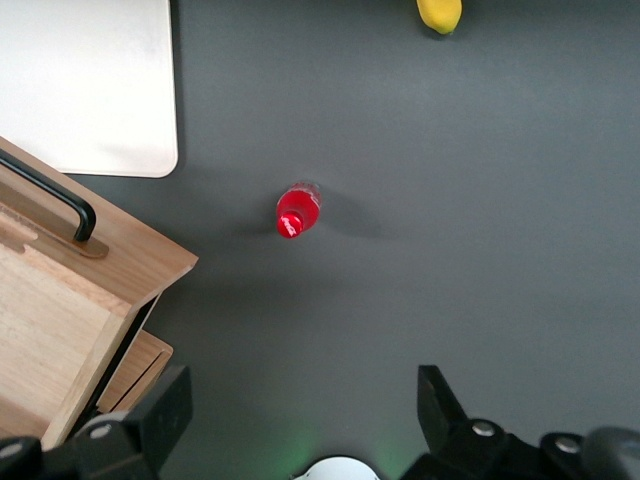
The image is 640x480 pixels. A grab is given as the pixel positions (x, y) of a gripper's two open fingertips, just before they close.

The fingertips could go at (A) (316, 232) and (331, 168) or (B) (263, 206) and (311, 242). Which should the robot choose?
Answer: B

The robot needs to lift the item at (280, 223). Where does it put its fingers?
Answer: [[287, 249], [301, 187]]

